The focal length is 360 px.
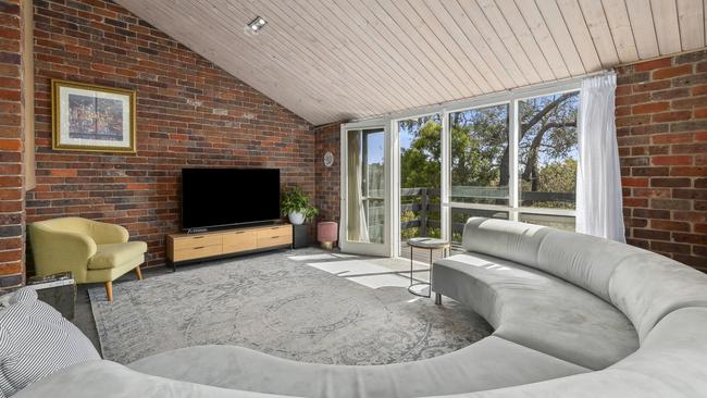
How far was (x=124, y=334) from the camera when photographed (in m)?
2.73

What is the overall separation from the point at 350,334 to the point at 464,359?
1.31 m

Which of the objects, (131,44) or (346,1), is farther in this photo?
(131,44)

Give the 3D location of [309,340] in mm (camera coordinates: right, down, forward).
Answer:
(-314, 1013, 2596)

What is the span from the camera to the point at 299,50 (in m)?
4.24

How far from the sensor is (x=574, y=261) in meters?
2.46

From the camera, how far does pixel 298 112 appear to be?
6.06 metres

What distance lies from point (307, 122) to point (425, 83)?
271cm

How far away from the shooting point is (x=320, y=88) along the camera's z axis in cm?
502

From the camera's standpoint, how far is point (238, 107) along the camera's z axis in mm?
5520

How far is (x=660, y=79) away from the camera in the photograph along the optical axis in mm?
2908

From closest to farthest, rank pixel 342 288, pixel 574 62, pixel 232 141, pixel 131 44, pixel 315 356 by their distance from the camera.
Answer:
pixel 315 356
pixel 574 62
pixel 342 288
pixel 131 44
pixel 232 141

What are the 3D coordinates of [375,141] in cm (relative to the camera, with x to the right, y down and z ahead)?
(34, -88, 559)

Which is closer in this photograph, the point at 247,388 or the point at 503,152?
the point at 247,388

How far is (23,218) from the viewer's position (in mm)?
2402

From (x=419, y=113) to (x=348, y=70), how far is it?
1.15m

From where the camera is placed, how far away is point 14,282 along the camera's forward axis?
85.0 inches

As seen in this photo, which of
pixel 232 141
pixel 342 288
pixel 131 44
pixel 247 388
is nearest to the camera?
pixel 247 388

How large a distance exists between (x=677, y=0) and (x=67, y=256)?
17.3 feet

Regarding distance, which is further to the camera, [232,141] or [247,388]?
[232,141]

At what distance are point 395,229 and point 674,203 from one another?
3.17m

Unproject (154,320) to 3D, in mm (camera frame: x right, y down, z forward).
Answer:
(-1628, 995, 2984)

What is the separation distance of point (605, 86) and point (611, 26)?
1.84 feet
